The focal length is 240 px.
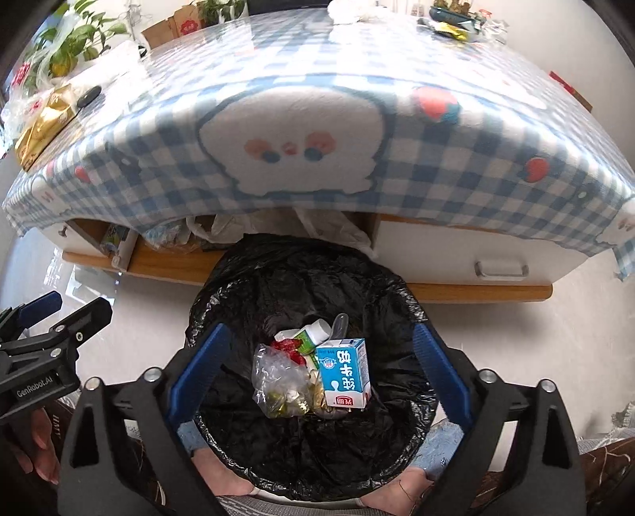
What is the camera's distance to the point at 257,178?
14.5 cm

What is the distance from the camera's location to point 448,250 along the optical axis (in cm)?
26.4

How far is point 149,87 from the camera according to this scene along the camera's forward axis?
134 millimetres

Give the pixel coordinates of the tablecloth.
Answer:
[317,159]

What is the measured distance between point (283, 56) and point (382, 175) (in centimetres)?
10.7

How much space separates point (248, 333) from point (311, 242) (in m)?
0.17

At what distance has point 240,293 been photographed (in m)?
0.28

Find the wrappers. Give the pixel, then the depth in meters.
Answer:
(278, 380), 0.337 meters

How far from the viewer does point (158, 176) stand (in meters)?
0.14

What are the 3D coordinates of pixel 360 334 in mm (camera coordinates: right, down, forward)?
(58, 120, 374)

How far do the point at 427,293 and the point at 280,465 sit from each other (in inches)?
12.32

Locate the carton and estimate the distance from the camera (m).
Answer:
(345, 372), 0.334 m

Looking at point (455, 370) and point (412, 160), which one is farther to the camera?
point (412, 160)

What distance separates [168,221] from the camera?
0.19 metres

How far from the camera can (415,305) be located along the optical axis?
246 millimetres

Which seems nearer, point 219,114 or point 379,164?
point 219,114

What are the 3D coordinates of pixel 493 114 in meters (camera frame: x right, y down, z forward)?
(0.088, -0.075, 0.087)

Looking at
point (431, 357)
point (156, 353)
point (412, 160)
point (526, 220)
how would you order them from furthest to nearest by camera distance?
point (156, 353) > point (526, 220) > point (412, 160) > point (431, 357)

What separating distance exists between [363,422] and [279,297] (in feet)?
0.73

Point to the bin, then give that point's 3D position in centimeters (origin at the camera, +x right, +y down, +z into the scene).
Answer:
(314, 443), at (-1.3, 24.5, 25.5)

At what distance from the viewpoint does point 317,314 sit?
39.8 cm
